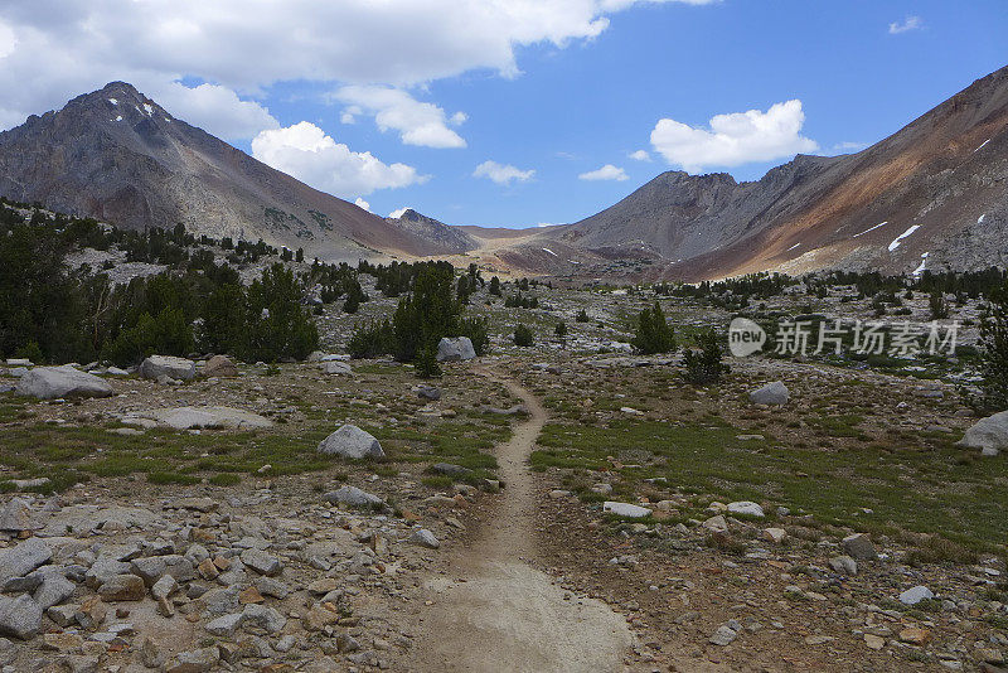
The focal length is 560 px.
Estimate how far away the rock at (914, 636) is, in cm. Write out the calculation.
Endpoints: (899, 632), (929, 638)
Real size ≈ 37.3 cm
Size in pixels = √((929 − 899)² + (638 − 632)²) = 31 px
Depth = focal length × real size ÷ size in pixels = 560 × 37.3 ÷ 31 = 673.8 cm
